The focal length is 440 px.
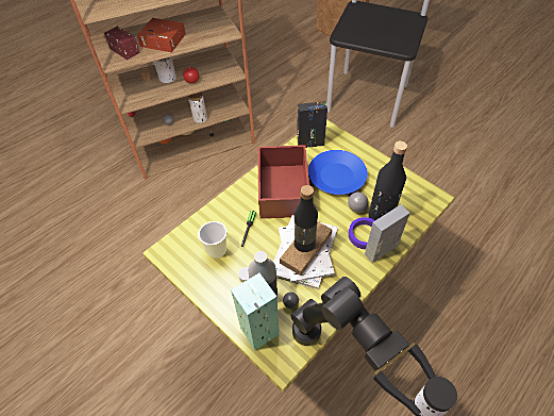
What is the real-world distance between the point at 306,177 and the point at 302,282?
0.317 meters

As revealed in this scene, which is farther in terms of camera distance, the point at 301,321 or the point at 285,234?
the point at 285,234

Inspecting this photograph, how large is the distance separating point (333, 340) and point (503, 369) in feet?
2.181

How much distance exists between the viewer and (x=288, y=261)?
116.6 centimetres

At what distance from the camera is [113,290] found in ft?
6.241

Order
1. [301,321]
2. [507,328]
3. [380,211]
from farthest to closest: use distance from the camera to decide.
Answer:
1. [507,328]
2. [380,211]
3. [301,321]

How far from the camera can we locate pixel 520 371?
164.2cm

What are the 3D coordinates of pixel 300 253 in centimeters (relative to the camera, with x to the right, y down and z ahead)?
(6.4, 12.4, 117.8)

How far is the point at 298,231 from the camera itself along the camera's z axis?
1.111 m

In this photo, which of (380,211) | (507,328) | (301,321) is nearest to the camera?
(301,321)

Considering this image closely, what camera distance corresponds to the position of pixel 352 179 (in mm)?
1396

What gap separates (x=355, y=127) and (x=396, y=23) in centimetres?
56.7

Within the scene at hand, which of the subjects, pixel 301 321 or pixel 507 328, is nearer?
pixel 301 321

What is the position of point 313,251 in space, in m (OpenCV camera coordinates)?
(0.098, 0.119, 1.181)

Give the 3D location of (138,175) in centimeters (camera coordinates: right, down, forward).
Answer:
(-71.4, -17.0, 229.5)

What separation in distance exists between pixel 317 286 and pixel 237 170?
4.085 feet

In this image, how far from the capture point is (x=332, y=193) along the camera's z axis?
1337 mm

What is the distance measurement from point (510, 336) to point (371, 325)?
124.2 centimetres

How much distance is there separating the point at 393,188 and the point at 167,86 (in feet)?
4.313

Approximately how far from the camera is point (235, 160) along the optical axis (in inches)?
92.17

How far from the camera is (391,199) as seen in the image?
1.183m

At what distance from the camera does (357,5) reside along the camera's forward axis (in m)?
2.373
